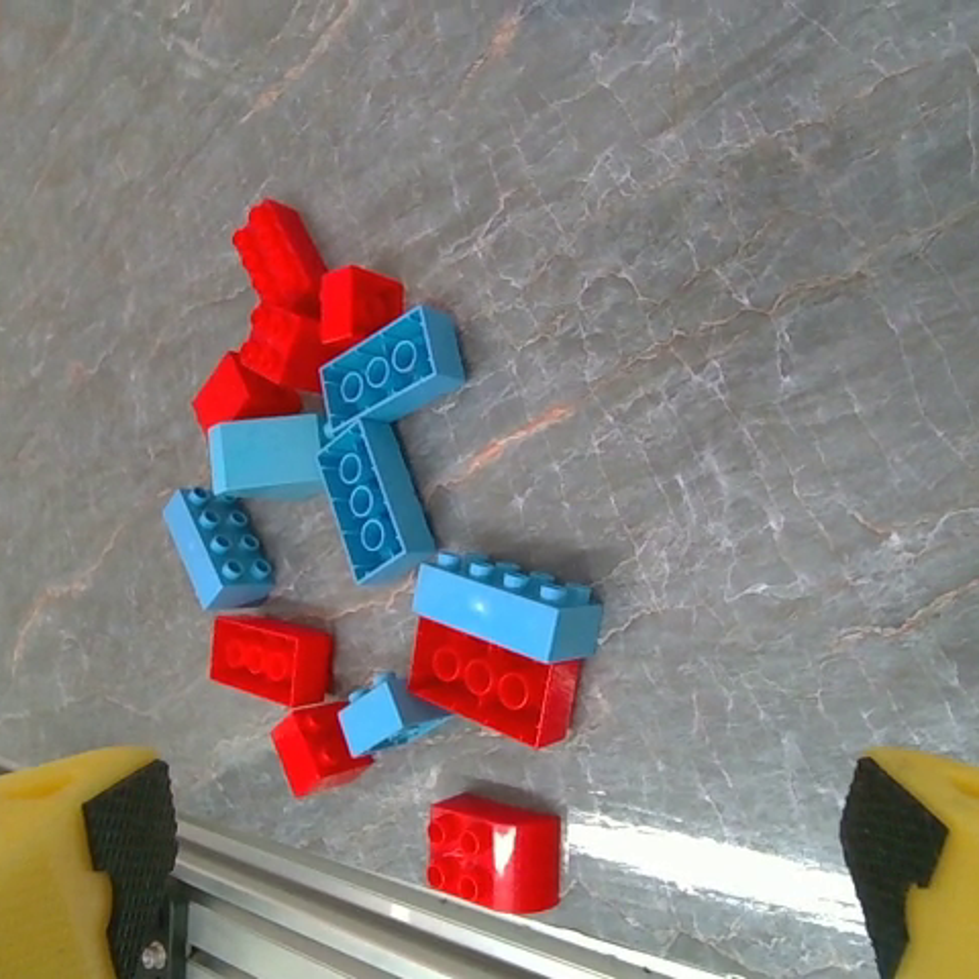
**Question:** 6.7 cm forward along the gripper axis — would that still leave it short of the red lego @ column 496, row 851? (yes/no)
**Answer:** Yes.

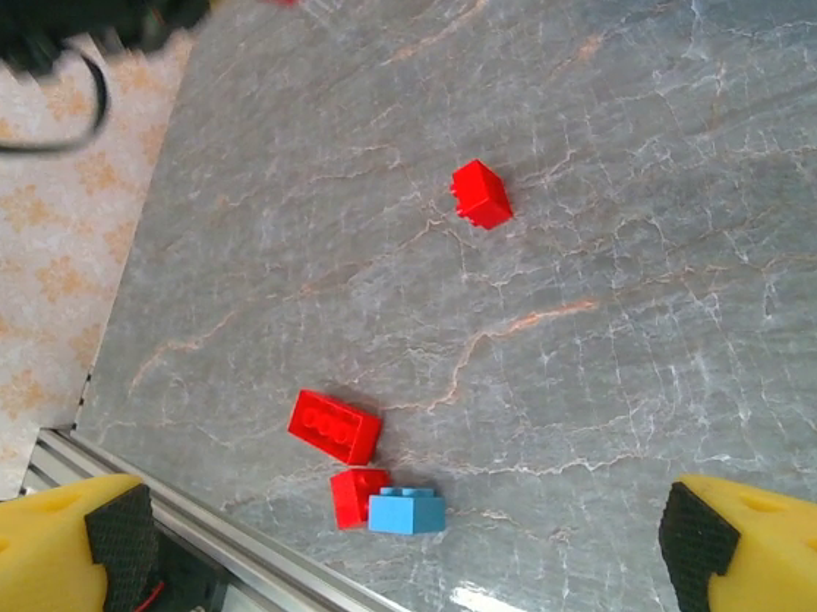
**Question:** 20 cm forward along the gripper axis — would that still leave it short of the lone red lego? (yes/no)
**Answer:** Yes.

